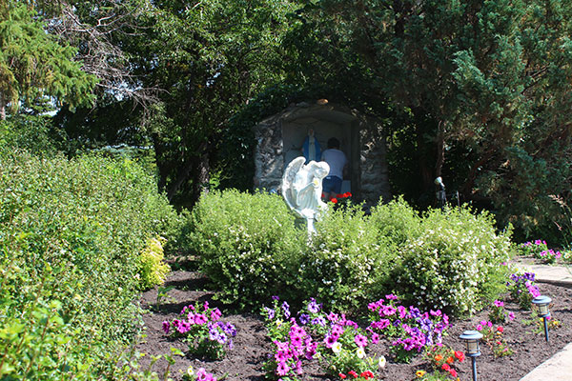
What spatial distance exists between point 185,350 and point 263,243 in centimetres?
152

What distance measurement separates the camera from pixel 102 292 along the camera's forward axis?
2.84m

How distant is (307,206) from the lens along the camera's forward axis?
6809mm

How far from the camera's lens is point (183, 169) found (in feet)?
49.9

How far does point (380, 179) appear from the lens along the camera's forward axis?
36.2 ft

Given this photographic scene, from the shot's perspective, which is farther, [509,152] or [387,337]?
[509,152]

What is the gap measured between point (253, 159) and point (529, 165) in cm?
525

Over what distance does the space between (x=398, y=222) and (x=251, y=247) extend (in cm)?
174

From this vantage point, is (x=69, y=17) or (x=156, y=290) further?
(x=69, y=17)

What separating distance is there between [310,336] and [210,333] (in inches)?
29.9

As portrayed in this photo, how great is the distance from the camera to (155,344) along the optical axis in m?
3.70

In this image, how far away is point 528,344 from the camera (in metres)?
3.88

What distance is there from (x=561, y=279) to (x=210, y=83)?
10947 mm

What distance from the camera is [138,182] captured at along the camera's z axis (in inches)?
274

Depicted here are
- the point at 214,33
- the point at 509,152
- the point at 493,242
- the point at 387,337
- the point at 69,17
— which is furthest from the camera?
the point at 214,33

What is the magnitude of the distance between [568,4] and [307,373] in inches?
296

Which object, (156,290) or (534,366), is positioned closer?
(534,366)

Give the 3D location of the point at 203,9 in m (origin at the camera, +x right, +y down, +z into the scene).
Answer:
(-2.07, -4.56, 12.52)

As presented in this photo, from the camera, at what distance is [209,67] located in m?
13.8

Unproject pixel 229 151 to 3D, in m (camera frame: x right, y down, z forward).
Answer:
(-1.20, -0.82, 10.59)

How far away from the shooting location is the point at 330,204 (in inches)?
194

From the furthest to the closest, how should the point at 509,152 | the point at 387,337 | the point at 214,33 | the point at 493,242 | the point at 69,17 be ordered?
1. the point at 214,33
2. the point at 69,17
3. the point at 509,152
4. the point at 493,242
5. the point at 387,337

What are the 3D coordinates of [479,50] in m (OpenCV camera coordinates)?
(3.15, -2.29, 8.13)
